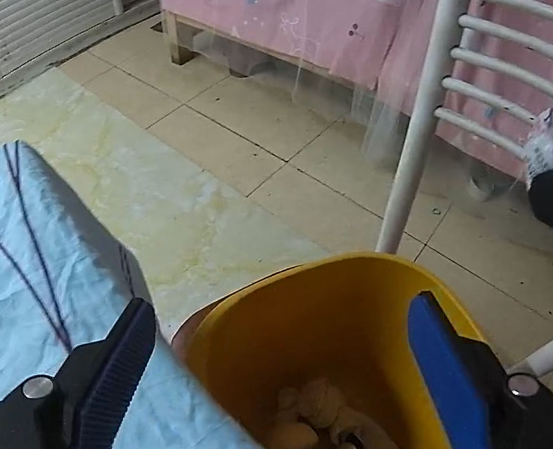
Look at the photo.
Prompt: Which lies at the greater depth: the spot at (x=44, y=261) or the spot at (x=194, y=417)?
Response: the spot at (x=44, y=261)

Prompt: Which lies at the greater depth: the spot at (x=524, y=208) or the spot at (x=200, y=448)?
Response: the spot at (x=524, y=208)

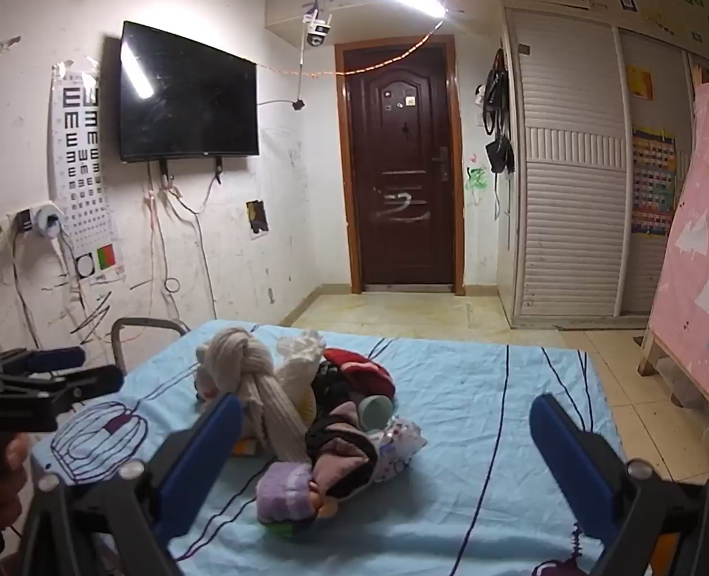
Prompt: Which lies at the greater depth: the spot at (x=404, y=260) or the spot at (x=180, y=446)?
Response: the spot at (x=404, y=260)

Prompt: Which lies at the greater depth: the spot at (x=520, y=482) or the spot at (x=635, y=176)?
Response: the spot at (x=635, y=176)

